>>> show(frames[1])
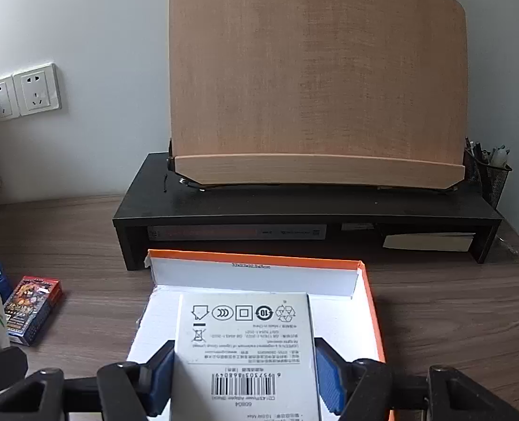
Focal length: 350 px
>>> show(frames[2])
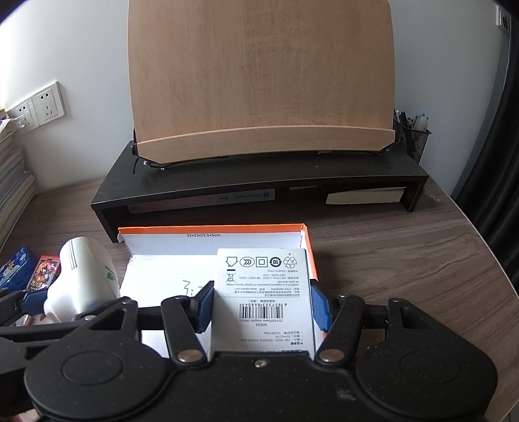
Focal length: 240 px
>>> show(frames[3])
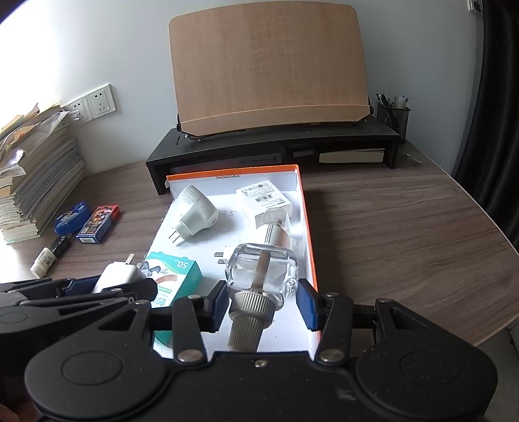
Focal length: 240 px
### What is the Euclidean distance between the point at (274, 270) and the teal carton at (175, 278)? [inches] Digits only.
6

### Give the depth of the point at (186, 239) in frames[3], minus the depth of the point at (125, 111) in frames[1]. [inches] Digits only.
-7

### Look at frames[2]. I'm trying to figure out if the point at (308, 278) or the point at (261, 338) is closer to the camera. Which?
point at (261, 338)

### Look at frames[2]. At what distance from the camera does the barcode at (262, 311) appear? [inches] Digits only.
5

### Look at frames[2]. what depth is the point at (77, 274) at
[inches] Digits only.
5

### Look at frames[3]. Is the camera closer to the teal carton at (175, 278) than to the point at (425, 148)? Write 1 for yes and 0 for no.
1

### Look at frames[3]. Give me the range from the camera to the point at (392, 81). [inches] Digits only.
20

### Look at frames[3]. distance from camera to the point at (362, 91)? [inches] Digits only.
16

